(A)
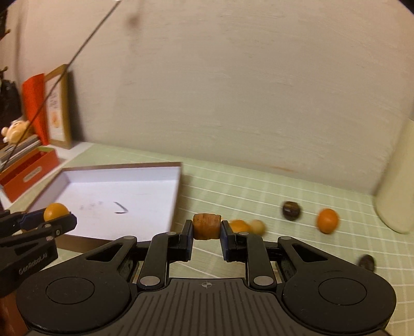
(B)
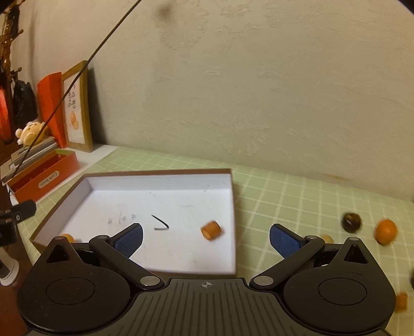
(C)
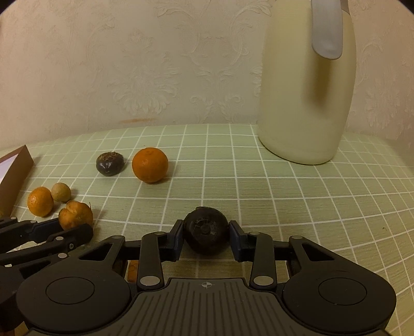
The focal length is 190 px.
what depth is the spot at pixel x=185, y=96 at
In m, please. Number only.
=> 0.332
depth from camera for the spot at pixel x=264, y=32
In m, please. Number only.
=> 0.243
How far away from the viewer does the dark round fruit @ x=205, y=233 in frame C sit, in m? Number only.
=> 0.130
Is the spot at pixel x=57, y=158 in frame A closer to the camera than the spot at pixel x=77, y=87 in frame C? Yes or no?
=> no
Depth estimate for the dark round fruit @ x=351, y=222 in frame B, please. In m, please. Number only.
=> 0.239
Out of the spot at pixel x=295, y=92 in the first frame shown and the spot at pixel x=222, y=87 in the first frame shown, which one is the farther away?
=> spot at pixel x=222, y=87 in the first frame shown
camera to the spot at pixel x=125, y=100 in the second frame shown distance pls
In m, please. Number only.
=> 0.543
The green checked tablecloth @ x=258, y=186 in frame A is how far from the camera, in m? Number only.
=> 0.402
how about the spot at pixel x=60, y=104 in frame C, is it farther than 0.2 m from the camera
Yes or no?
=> yes
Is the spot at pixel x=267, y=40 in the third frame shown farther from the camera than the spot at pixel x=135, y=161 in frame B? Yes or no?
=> no
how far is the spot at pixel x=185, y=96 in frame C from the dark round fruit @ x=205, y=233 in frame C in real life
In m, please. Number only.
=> 0.278
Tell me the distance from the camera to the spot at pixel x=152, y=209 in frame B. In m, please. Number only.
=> 0.338
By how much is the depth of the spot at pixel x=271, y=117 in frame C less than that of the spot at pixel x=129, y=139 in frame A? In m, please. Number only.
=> 0.359
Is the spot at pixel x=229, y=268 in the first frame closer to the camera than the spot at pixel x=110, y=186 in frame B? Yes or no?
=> yes
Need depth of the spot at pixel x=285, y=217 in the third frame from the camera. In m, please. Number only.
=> 0.184
